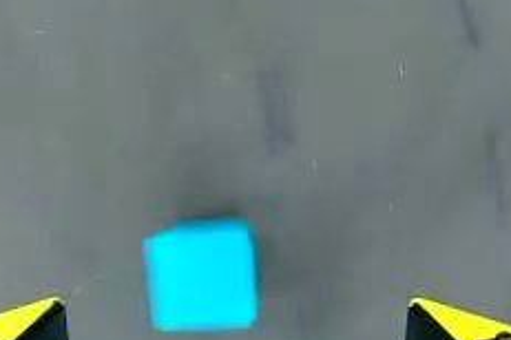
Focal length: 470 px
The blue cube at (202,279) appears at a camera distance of fourteen centimetres.
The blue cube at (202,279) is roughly three centimetres across.
